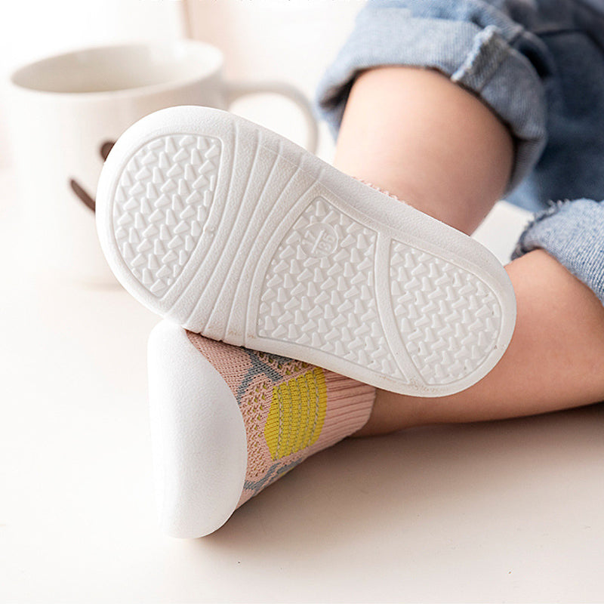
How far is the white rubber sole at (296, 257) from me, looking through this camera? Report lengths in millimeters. about 339 millimeters
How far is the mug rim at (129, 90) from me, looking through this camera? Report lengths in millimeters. about 509 millimeters
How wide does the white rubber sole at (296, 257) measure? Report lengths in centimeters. about 6 centimeters
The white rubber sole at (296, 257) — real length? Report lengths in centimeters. about 13 centimeters
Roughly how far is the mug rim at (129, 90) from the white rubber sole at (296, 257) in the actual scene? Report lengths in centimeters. about 20 centimeters
